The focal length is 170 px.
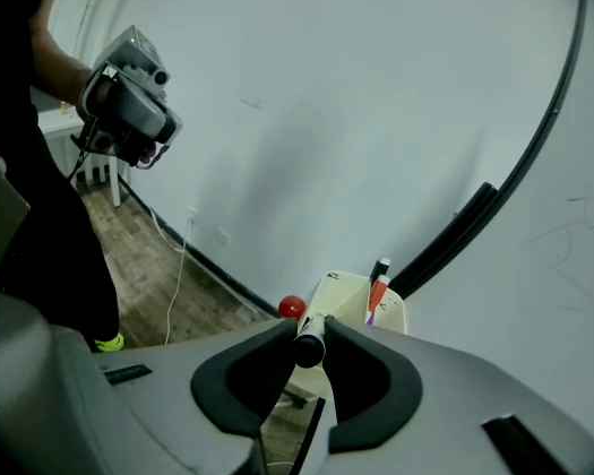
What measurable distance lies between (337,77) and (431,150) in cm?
38.5

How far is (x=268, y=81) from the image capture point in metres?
0.493

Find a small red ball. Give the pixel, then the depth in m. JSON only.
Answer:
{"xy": [293, 309], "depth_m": 0.176}

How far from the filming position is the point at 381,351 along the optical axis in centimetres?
6.2

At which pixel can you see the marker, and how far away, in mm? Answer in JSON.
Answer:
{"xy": [310, 351], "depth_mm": 97}

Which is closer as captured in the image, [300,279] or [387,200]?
[387,200]

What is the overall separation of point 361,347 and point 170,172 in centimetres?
124.2

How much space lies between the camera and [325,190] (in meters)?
0.610

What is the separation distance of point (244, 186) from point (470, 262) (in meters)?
0.777

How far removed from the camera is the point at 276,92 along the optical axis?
504 mm

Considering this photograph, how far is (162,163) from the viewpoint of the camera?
2.924 feet

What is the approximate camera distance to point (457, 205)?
1.436ft

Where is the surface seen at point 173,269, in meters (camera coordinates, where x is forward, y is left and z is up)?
(1.029, 0.834, -0.220)

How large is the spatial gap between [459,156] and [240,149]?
0.820m

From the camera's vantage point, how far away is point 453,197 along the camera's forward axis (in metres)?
0.435

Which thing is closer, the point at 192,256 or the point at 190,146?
the point at 190,146

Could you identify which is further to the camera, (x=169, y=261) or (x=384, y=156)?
(x=169, y=261)

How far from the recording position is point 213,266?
111.0 cm

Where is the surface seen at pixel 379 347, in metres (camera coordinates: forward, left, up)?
(0.066, -0.037, -0.051)
